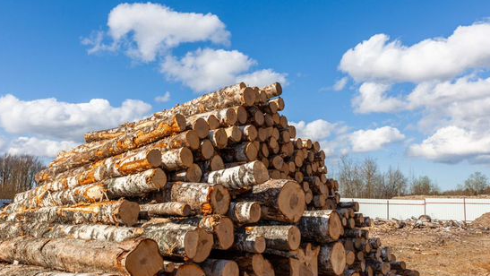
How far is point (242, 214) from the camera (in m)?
5.051
